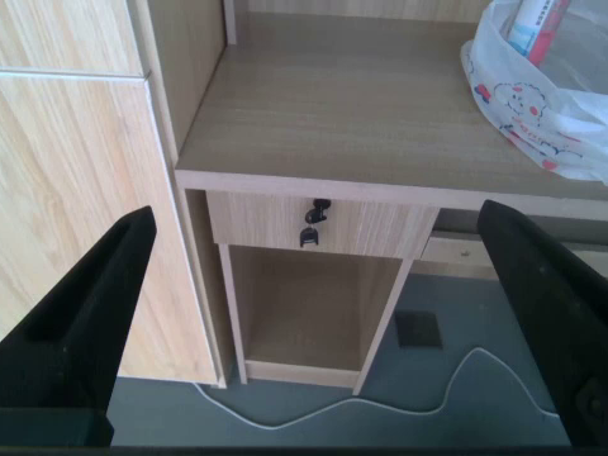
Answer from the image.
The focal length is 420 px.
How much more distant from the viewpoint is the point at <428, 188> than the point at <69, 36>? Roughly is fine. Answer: 12 cm
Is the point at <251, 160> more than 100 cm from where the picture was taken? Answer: No
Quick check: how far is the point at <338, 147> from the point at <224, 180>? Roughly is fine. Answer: 15 cm
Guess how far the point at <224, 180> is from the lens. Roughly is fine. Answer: 49 cm
